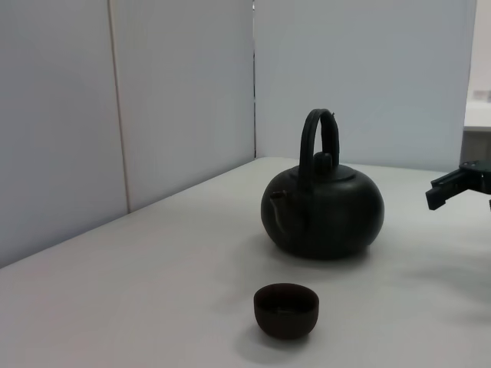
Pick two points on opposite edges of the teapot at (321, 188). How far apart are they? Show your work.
Physical size ≈ 11.5 cm
Endpoints: (287, 169), (382, 224)
Size in the image = √((382 - 287)² + (224 - 169)²) = 110 px
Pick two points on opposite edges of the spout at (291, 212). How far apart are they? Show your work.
Physical size ≈ 2.7 cm
Endpoints: (275, 217), (301, 210)
Size in the image = √((301 - 275)² + (217 - 210)²) = 27 px
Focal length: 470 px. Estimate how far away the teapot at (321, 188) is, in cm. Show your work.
Depth = focal length · physical size / size in the image = 470 · 11.5 / 110 = 49.1 cm
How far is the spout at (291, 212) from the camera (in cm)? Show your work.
Depth = focal length · physical size / size in the image = 470 · 2.7 / 27 = 47.0 cm
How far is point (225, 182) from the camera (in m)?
0.832
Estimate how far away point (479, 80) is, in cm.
249.8
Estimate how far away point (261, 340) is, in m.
0.366
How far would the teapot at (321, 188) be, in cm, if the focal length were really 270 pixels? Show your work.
Depth = focal length · physical size / size in the image = 270 · 11.5 / 110 = 28.2 cm
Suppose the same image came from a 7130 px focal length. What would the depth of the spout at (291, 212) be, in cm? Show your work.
Depth = focal length · physical size / size in the image = 7130 · 2.7 / 27 = 713.0 cm
